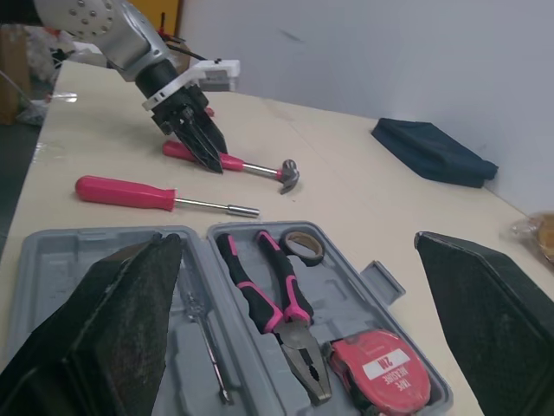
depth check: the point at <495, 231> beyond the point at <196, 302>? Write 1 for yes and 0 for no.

1

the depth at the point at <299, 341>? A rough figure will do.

around 23 centimetres

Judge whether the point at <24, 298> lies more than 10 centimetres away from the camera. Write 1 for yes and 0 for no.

1

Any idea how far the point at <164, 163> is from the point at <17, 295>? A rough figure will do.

around 23 centimetres

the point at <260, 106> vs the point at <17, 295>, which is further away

the point at <260, 106>

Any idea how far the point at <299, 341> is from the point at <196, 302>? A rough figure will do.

around 8 centimetres

